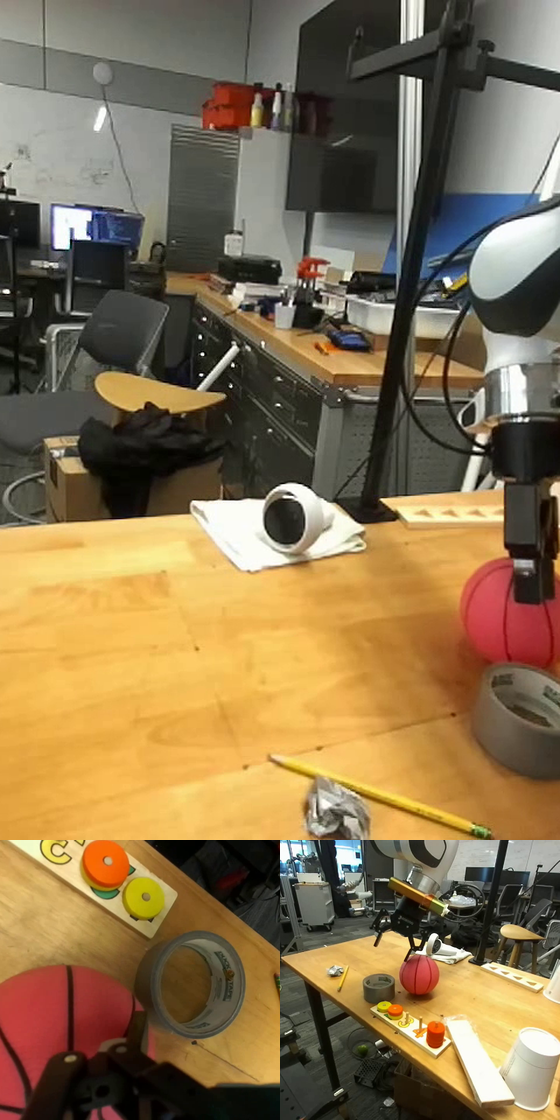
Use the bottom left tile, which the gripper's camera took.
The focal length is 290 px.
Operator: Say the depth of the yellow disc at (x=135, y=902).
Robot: 25 cm.
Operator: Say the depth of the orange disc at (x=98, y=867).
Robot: 23 cm.
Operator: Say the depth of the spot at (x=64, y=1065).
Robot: 11 cm.
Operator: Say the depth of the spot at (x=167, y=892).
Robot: 27 cm.
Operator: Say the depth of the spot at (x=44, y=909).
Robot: 25 cm.
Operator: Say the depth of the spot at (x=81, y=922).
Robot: 26 cm.
